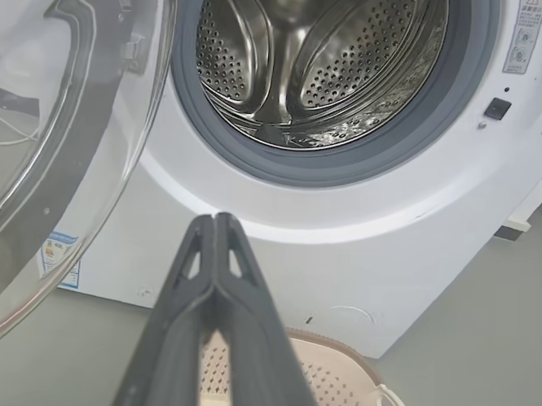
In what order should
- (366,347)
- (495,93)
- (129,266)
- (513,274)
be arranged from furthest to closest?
(513,274) > (366,347) > (129,266) > (495,93)

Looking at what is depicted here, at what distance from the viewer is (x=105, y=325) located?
23.94 inches

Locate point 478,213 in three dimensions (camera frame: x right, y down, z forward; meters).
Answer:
(0.262, 0.013, 0.540)

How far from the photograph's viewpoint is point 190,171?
1.661 ft

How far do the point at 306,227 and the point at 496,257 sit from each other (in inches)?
35.74

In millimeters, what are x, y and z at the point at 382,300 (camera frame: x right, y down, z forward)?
(168, 149, 635)

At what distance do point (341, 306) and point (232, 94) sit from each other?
464mm

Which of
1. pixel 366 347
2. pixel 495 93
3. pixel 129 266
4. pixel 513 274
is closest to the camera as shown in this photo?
pixel 495 93

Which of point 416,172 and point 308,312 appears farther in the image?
point 308,312

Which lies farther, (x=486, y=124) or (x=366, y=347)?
(x=366, y=347)

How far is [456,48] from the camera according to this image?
0.451 meters

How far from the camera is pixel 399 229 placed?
55.0 cm

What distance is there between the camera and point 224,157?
0.501 m

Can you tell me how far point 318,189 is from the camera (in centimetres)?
53.1

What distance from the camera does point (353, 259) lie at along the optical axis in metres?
0.580

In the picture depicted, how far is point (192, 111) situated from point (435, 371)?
674 mm

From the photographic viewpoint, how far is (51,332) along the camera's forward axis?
1.860 feet

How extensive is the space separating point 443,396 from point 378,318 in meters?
0.238

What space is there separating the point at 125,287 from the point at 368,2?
2.154 ft

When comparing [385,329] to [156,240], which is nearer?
[156,240]

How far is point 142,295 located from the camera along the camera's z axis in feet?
2.006

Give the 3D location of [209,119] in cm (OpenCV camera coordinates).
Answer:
(-7.4, -10.1, 47.3)

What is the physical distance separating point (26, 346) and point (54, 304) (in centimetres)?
7.9
